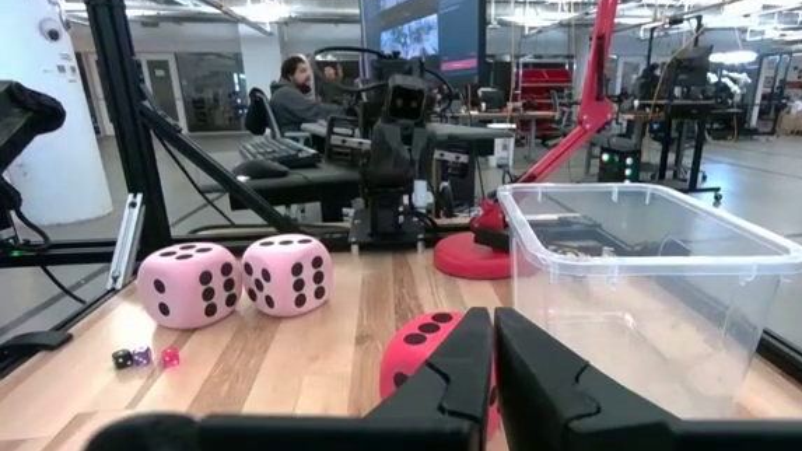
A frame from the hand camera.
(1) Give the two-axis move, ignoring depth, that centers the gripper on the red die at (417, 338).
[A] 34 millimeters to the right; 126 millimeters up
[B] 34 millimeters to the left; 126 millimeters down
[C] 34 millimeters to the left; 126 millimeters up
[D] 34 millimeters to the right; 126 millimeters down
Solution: [B] 34 millimeters to the left; 126 millimeters down
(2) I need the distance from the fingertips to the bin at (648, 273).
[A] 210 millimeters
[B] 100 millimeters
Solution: [A] 210 millimeters
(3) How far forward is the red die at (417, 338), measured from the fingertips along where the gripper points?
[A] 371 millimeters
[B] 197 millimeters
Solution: [B] 197 millimeters
